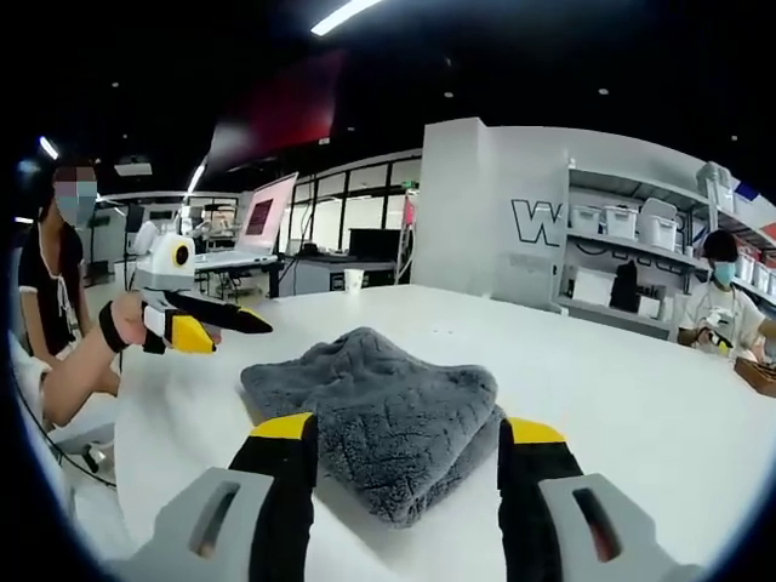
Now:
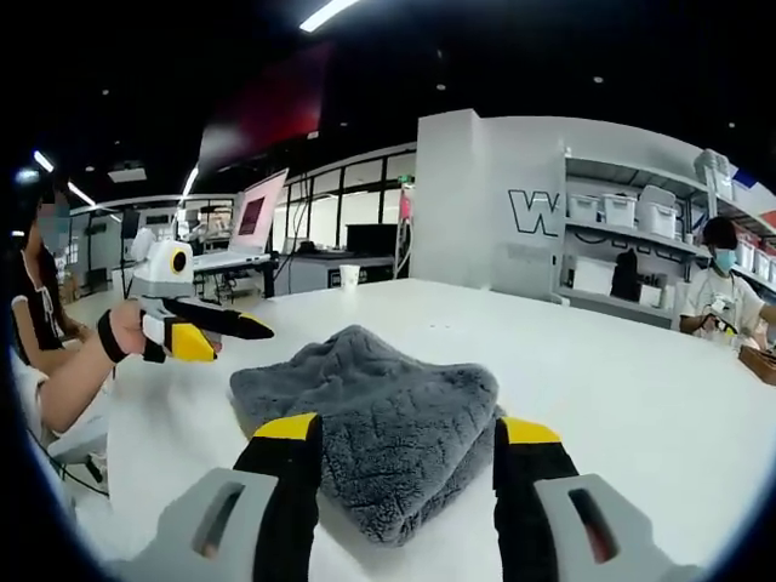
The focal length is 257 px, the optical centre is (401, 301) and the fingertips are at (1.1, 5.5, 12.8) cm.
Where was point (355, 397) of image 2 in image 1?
[367, 392]
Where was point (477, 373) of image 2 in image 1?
[478, 374]
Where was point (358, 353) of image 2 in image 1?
[368, 353]
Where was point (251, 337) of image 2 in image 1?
[251, 331]
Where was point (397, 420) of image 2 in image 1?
[407, 411]
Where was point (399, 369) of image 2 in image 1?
[406, 368]
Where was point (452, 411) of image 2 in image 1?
[456, 406]
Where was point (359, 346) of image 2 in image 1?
[369, 346]
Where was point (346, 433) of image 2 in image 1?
[360, 422]
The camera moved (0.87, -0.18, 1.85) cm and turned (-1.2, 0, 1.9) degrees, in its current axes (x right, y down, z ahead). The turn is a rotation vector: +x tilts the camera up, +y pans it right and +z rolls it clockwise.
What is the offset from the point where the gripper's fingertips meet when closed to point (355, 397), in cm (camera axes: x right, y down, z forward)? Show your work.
In image 1: (367, 392)
Lens distortion: small
Without the rotation = (367, 392) rotated by (1.2, 0, -1.9) degrees = (370, 387)
Parallax in x = 370 - 355 = 15 px
Pixels from centre = 370 - 401 = -31 px
Depth = (focal length × move right - pixels from centre × move ahead) / parallax = (257 × 0.87 - (-31) × 1.85) / 15 = (223.59 - (-57.35)) / 15 = 280.94 / 15 = 18.7 cm
Right of the camera ≈ -3.5 cm
Down from the camera ≈ 7.4 cm
Offset = (right, down, depth) - fingertips = (-3.5, 7.4, 18.7) - (1.1, 5.5, 12.8) = (-4.6, 1.9, 5.9) cm
Would the fingertips close on that exact spot? no
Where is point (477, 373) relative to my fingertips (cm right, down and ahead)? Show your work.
In image 1: (478, 374)
Lens distortion: small
Without the rotation = (478, 374) rotated by (1.2, 0, -1.9) degrees = (480, 366)
Parallax in y = 366 - 373 = -7 px, too small to triangulate
Estimated depth ≈ 20.5 cm
Right of the camera ≈ 6.4 cm
Down from the camera ≈ 6.0 cm
Offset = (right, down, depth) - fingertips = (6.4, 6.0, 20.5) - (1.1, 5.5, 12.8) = (5.3, 0.5, 7.7) cm
Would the fingertips close on that exact spot? no
